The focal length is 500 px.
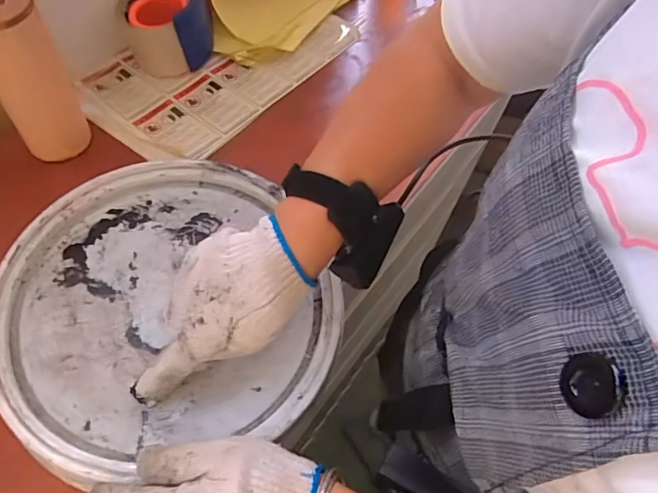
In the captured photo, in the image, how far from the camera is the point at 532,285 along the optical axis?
9.23 inches

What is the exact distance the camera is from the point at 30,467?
367 mm

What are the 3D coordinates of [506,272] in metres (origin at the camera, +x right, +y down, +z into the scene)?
(0.088, 0.013, 0.256)

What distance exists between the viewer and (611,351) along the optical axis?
194 mm

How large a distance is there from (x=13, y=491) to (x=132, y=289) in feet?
0.583

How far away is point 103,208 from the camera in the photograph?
477mm

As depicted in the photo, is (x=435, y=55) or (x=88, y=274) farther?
(x=88, y=274)

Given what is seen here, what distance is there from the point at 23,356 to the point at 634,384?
1.372 ft

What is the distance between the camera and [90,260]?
0.445m

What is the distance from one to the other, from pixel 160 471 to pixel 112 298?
0.538 ft

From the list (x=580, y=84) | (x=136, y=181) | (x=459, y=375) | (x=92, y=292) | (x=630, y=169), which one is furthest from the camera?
(x=136, y=181)

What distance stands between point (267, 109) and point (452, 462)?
1.385 feet

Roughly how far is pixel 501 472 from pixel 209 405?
22.3 centimetres

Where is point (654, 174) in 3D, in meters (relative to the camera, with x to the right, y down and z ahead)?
(0.123, -0.027, 0.200)

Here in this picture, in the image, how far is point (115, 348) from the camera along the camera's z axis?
40.5 centimetres

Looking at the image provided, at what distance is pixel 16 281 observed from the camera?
41.8cm

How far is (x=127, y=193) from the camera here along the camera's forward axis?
1.593ft

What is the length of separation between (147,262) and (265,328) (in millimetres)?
166

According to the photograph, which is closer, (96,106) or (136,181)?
(136,181)

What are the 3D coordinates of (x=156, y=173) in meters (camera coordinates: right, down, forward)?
(-0.174, -0.074, 0.493)

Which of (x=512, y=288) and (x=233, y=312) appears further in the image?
(x=233, y=312)

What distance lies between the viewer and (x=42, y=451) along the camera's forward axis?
1.118 ft

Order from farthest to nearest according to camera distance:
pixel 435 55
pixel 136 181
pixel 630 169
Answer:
pixel 136 181 → pixel 435 55 → pixel 630 169
